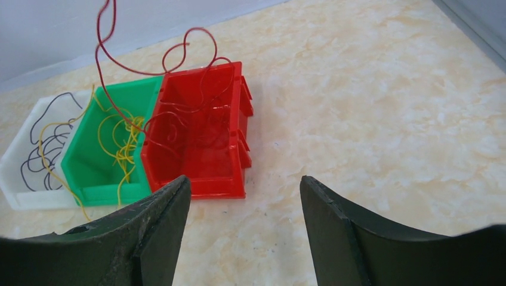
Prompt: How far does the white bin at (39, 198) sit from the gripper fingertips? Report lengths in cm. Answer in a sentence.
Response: The white bin at (39, 198) lies roughly 38.0 cm from the fingertips.

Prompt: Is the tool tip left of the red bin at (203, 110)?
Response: no

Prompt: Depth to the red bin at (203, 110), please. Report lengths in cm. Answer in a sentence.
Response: The estimated depth of the red bin at (203, 110) from the camera is 42.1 cm.

